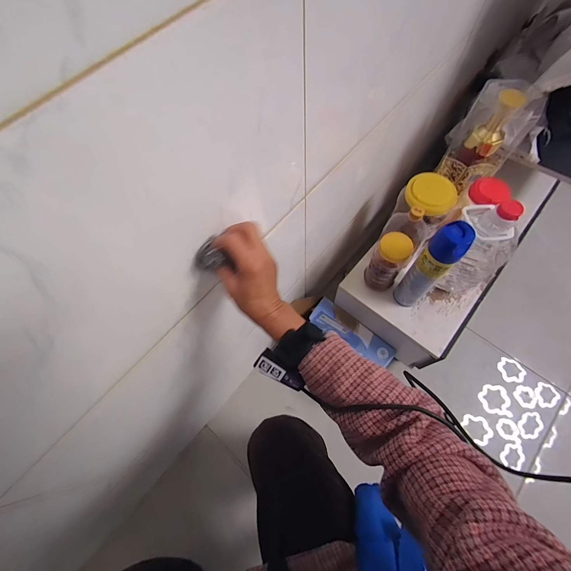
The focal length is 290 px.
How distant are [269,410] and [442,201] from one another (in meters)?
0.802

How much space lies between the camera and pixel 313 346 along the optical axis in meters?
0.349

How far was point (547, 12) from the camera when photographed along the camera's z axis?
868 mm

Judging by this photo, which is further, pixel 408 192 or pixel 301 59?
pixel 408 192

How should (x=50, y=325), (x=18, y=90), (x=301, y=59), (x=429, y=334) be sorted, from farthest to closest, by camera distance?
(x=429, y=334), (x=301, y=59), (x=50, y=325), (x=18, y=90)

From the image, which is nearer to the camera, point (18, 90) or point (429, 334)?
point (18, 90)

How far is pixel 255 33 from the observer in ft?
0.828

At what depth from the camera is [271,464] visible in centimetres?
50.3

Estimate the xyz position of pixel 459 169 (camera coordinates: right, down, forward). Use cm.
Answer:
(47.0, -31.3, 78.9)

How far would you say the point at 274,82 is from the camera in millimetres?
301

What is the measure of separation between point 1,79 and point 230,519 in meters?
1.015

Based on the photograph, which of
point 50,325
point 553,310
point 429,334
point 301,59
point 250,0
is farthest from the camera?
point 553,310

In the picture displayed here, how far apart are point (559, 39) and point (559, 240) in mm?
676

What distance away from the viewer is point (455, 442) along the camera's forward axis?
28.0cm

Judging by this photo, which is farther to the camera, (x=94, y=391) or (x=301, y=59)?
(x=94, y=391)

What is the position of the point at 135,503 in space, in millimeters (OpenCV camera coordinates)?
(-421, 613, 821)

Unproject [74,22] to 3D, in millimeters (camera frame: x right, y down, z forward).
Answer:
(-117, -146, 162)

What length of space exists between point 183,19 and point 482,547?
16.45 inches

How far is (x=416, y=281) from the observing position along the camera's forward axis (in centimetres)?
65.4

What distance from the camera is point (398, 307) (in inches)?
29.91

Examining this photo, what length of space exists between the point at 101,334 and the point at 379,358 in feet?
2.359

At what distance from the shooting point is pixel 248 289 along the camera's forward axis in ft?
1.157

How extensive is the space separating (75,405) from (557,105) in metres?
1.276
